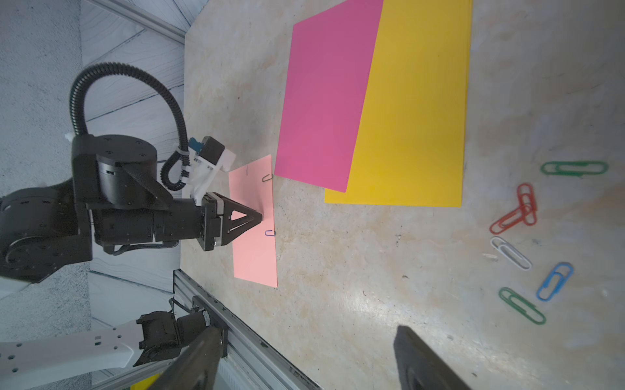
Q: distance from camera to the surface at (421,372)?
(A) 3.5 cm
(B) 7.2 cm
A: (B)
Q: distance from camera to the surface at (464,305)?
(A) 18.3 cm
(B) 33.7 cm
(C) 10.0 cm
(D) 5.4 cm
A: (A)
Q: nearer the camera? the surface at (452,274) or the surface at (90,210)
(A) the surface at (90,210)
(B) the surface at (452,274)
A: (B)
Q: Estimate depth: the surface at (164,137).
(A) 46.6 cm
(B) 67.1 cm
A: (B)
